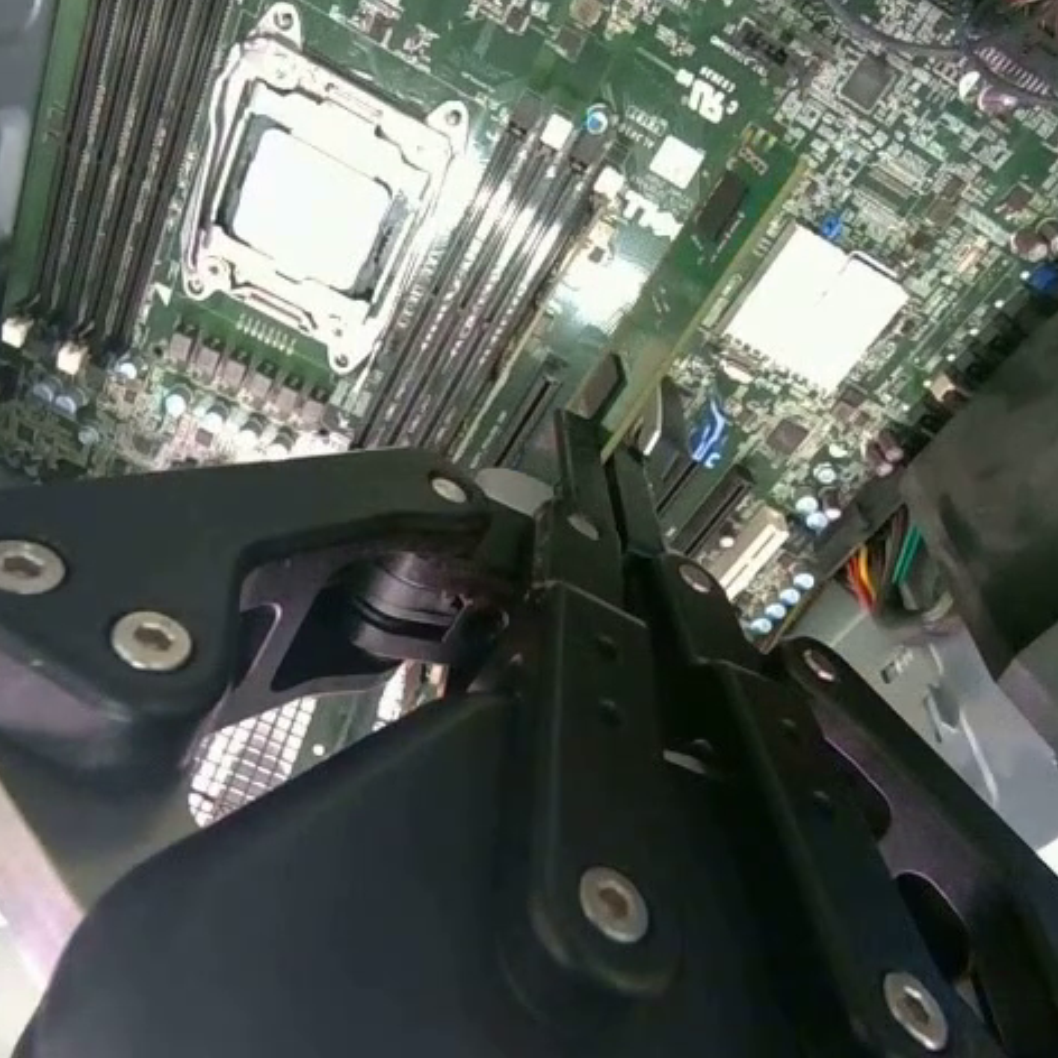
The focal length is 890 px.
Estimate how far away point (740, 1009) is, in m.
0.066
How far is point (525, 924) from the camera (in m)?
0.061
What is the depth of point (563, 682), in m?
0.085
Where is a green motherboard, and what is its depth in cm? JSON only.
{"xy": [608, 191], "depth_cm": 26.1}
